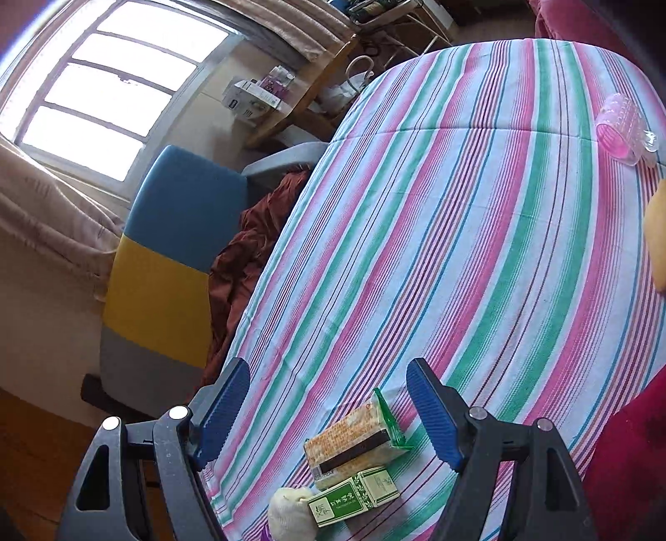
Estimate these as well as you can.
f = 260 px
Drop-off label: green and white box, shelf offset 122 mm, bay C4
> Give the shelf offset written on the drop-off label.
122 mm
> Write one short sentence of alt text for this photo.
A two-fingered gripper hovers over a striped cloth holding a few small items, with a blue, yellow and grey chair by a bright window.
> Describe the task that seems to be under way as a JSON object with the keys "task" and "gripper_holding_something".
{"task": "reaching towards small packaged items on a cloth-covered surface, perhaps to pick one up", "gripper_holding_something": false}
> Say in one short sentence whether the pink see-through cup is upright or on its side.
The pink cup is lying on its side.
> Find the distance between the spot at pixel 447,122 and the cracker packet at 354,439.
Approx. 0.328 meters.
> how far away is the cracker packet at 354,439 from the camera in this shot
Approx. 0.172 meters.
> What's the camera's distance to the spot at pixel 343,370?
Approx. 0.231 meters.
